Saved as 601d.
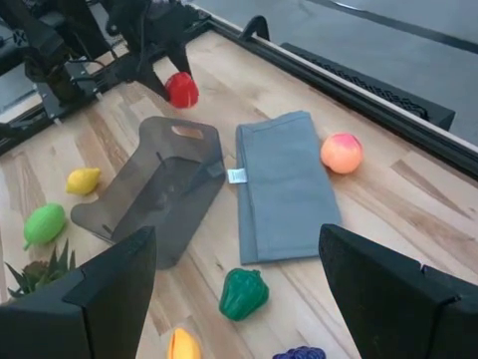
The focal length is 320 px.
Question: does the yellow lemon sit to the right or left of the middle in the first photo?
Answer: left

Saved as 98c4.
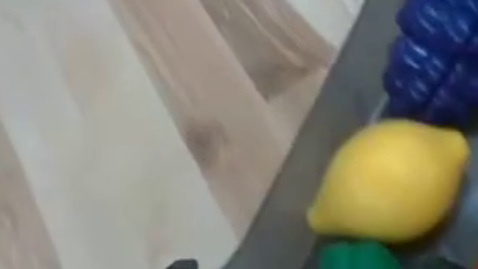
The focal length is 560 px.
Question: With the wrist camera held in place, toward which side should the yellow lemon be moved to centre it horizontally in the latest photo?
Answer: left

